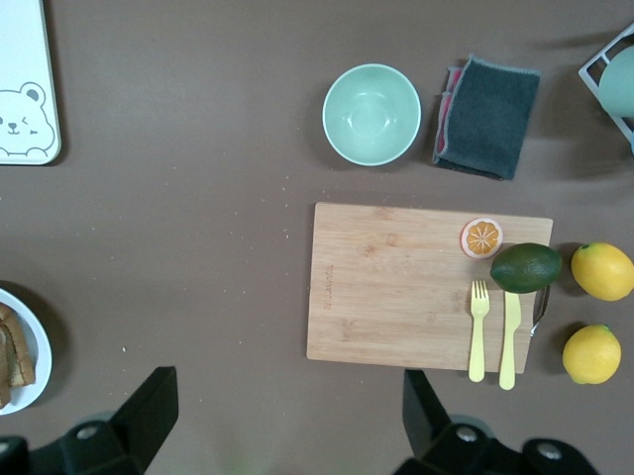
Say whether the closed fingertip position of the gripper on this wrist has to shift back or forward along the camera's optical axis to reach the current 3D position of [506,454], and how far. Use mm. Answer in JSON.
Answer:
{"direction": "back", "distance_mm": 61}

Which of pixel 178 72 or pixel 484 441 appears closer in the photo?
pixel 484 441

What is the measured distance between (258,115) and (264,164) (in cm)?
6.7

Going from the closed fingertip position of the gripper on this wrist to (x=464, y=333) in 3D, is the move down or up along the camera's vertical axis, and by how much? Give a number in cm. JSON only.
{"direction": "down", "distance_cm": 8.0}

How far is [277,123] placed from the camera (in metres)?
0.526

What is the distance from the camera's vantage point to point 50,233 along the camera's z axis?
1.879 ft

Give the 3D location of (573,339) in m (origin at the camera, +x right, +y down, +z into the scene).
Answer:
(0.366, 0.146, 0.548)

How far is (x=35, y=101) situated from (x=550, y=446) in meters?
0.677

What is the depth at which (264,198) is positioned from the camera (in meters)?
0.548

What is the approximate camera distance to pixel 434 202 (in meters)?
0.539

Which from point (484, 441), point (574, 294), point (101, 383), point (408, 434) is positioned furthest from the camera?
point (101, 383)

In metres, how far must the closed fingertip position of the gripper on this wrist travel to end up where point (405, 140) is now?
0.382

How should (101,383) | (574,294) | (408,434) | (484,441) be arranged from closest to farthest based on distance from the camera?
1. (484,441)
2. (408,434)
3. (574,294)
4. (101,383)

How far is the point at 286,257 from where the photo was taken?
565 mm

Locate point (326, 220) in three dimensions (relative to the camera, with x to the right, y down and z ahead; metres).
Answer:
(0.010, -0.027, 0.537)

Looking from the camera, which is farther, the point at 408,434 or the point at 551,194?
the point at 551,194

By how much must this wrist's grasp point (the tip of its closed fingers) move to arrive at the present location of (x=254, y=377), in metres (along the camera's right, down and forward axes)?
(-0.093, 0.160, 0.443)

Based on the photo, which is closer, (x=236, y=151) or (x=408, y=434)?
(x=408, y=434)

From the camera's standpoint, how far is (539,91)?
504 millimetres

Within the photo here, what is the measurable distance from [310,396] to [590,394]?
436 mm

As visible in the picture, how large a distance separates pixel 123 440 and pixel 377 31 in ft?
1.727

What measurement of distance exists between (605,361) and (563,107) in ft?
1.145

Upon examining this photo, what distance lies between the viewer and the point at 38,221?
0.570m

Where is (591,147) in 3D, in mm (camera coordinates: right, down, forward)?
(371, -124, 516)

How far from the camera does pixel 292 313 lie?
0.582 metres

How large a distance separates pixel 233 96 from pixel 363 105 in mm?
177

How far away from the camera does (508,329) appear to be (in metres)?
0.555
